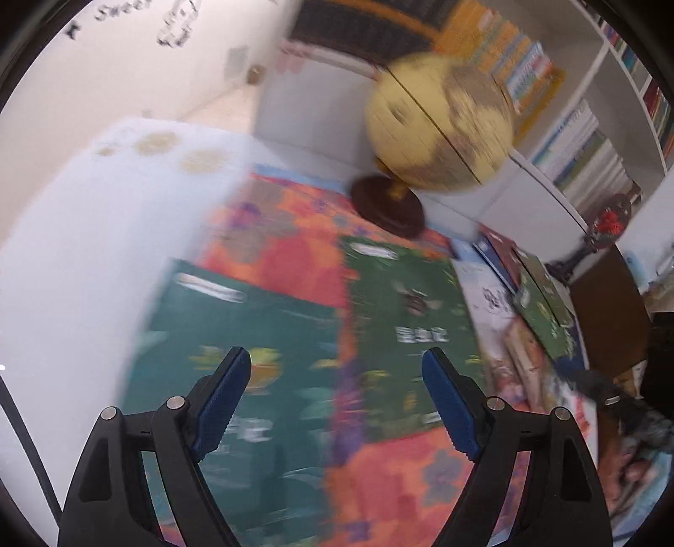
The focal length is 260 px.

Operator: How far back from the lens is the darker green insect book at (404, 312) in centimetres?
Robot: 27.0
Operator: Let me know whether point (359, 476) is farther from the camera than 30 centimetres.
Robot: no
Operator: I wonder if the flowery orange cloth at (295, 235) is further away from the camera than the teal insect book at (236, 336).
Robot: yes
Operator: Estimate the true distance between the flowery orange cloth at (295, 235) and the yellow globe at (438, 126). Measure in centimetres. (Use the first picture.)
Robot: 19.1
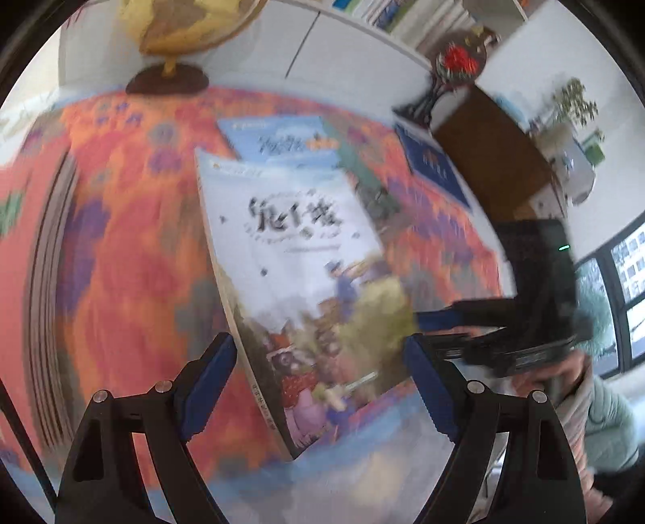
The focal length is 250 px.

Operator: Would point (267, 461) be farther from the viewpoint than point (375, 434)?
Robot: no
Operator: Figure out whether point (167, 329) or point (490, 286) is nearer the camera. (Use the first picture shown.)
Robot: point (167, 329)
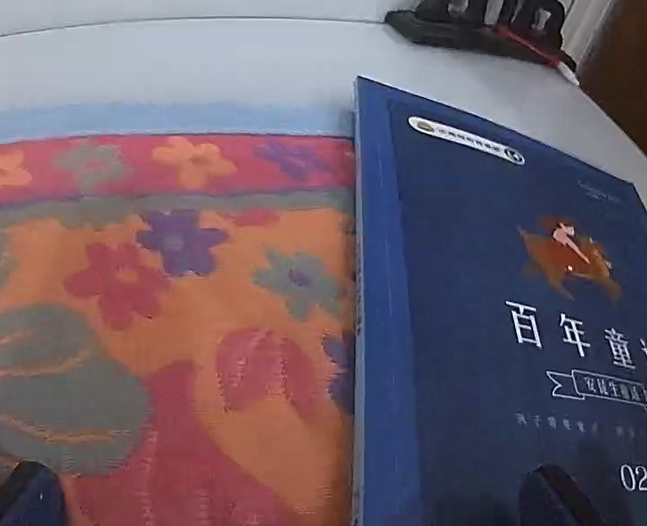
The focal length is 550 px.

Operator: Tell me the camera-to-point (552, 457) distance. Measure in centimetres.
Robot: 12.9
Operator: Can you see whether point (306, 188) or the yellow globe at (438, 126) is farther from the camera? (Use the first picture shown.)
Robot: point (306, 188)
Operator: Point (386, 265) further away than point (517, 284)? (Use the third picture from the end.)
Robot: no
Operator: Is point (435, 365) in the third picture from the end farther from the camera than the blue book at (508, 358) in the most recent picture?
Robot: no
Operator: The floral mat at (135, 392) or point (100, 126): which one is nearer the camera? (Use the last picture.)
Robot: floral mat at (135, 392)
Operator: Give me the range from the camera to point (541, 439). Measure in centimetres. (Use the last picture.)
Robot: 13.2
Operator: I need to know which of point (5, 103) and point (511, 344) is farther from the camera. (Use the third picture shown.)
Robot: point (5, 103)
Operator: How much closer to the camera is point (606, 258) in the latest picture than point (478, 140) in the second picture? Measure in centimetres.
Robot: 34.7
